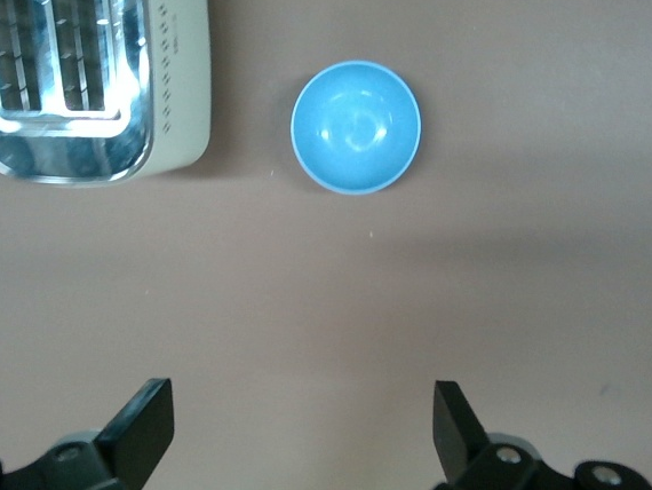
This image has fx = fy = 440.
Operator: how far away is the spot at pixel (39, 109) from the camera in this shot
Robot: It's roughly 36.6 cm from the lens.
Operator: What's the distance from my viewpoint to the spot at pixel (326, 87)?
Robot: I'd estimate 47.4 cm.
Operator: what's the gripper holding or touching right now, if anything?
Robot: it isn't holding or touching anything.
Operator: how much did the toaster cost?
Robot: can't tell from the photo
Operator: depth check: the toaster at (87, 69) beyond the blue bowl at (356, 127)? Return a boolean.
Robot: false
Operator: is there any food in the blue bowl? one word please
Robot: no
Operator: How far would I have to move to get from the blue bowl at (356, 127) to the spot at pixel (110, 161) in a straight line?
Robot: Straight line: 25.7 cm.
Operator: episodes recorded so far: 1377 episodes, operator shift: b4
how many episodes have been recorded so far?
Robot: 1377 episodes have been recorded so far.
